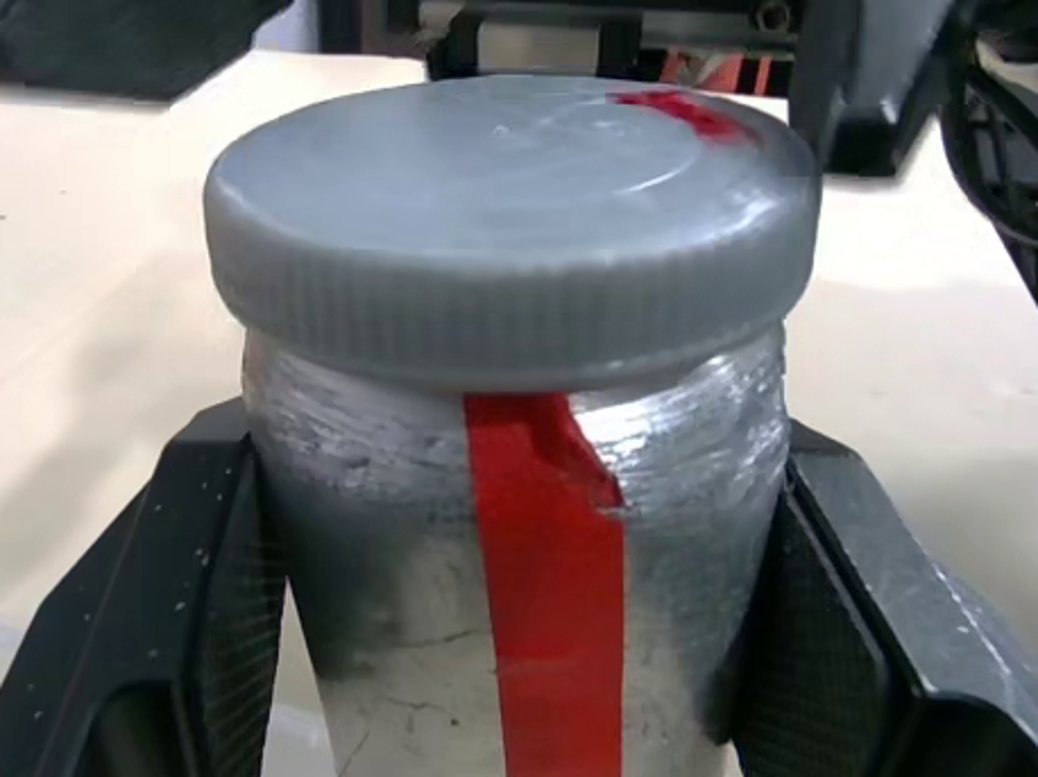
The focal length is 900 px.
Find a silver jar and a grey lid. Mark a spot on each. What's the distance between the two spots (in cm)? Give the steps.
Silver jar: pixel (511, 291), depth ≈ 5.7 cm
Grey lid: pixel (502, 232), depth ≈ 6.1 cm
Gap in the image plane ≈ 0.4 cm
Depth gap = 6.1 - 5.7 = 0.4 cm
Total distance = √(gap in the image plane² + depth gap²) = √(0.4² + 0.4²) = 0.6 cm
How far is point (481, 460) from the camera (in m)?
0.06
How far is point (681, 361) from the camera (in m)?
0.06
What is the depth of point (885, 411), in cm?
35.5
